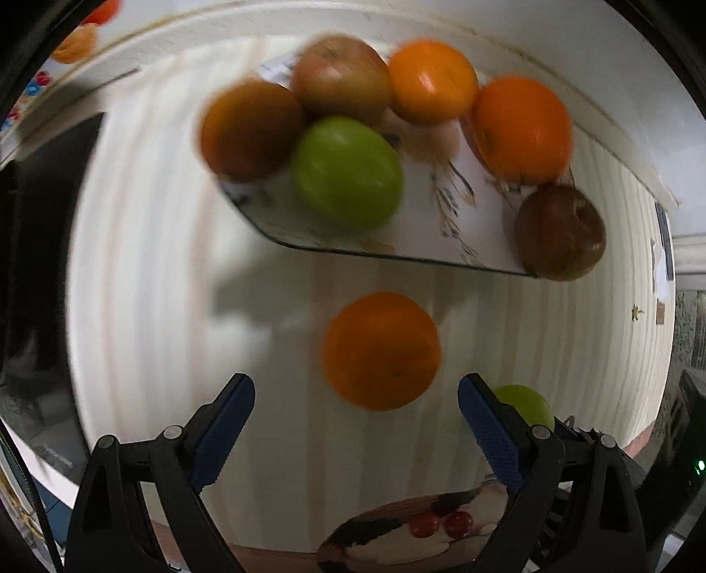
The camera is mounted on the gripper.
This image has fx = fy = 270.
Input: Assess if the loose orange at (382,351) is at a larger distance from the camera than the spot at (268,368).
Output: No.
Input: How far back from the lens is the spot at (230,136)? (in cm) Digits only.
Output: 10.2
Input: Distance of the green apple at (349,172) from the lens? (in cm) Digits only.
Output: 11.5
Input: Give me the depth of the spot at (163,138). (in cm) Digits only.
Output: 14.9
